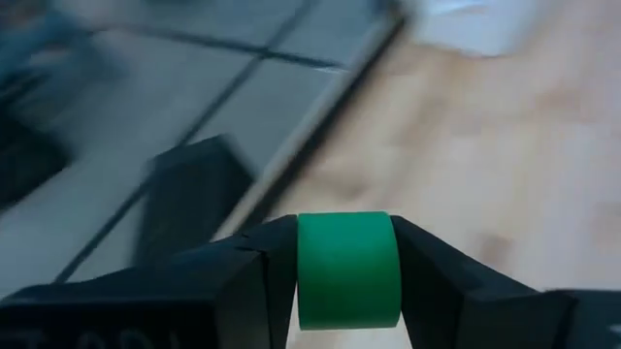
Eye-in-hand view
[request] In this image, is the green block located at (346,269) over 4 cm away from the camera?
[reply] yes
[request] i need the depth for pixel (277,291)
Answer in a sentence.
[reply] The depth of pixel (277,291) is 7.1 cm.
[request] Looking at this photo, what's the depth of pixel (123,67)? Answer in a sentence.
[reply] From the lens, pixel (123,67) is about 253.7 cm away.
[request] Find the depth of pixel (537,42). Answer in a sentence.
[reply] Looking through the camera, pixel (537,42) is about 38.1 cm away.
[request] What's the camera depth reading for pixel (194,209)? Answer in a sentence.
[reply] In camera coordinates, pixel (194,209) has a depth of 75.8 cm.
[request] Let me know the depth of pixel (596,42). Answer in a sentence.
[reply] Pixel (596,42) has a depth from the camera of 35.6 cm.
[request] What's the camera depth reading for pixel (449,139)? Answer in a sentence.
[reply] The z-distance from the camera to pixel (449,139) is 34.4 cm.
